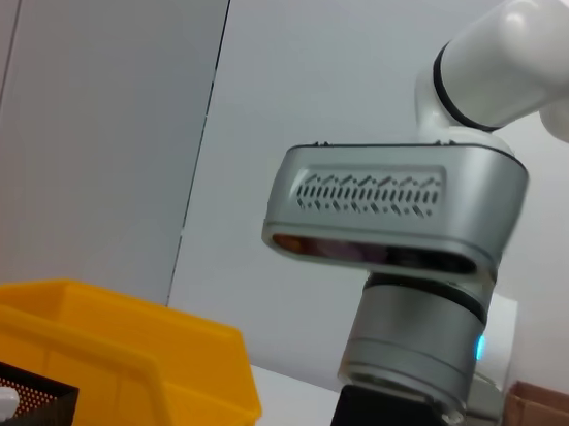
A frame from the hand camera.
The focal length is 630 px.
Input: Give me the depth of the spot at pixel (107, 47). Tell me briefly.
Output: Roughly 27.2 inches from the viewpoint.
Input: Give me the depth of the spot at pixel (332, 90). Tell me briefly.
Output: Roughly 35.6 inches from the viewpoint.
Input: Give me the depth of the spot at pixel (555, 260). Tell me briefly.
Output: Roughly 116.5 inches from the viewpoint.
